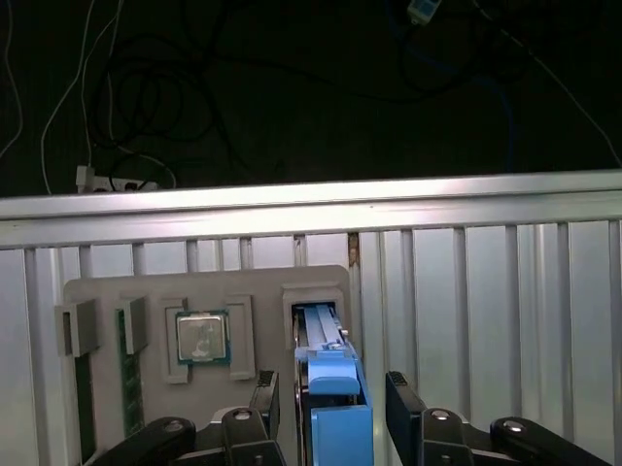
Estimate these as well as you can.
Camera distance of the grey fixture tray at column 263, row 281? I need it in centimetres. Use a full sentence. The range from the camera to the grey fixture tray at column 263, row 281 is 27.8 cm.
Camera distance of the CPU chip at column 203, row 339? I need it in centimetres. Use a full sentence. The range from the camera to the CPU chip at column 203, row 339 is 26.5 cm.
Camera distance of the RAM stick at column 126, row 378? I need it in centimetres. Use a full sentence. The range from the camera to the RAM stick at column 126, row 378 is 25.5 cm.
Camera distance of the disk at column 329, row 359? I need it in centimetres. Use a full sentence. The range from the camera to the disk at column 329, row 359 is 14.2 cm.
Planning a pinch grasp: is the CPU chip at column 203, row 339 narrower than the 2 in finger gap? yep
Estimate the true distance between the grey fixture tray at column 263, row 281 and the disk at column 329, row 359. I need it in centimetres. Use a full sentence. In the real scene, the grey fixture tray at column 263, row 281 and the disk at column 329, row 359 are separated by 14.3 cm, point to point.
